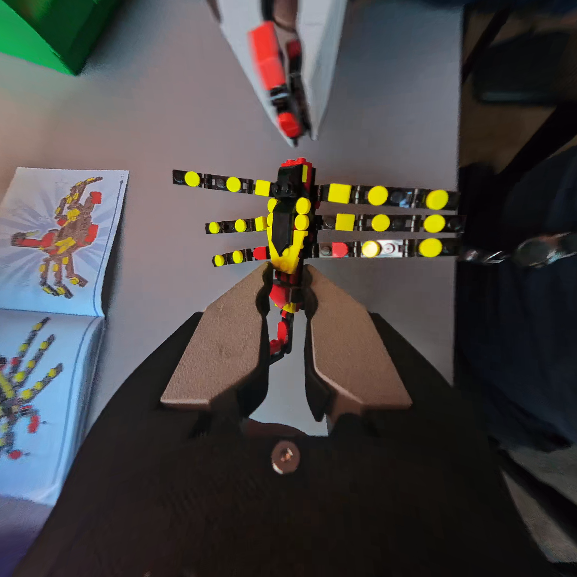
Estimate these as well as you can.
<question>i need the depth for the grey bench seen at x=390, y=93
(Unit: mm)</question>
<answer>Approximately 222 mm</answer>
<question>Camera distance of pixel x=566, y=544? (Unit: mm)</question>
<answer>Approximately 791 mm</answer>
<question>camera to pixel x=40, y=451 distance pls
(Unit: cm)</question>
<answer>Approximately 17.7 cm</answer>
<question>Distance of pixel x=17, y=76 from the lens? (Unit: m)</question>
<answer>Approximately 0.238 m</answer>
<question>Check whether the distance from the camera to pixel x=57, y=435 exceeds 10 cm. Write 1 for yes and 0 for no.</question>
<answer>1</answer>
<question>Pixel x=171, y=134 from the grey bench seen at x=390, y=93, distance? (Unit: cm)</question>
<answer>Approximately 20.5 cm</answer>
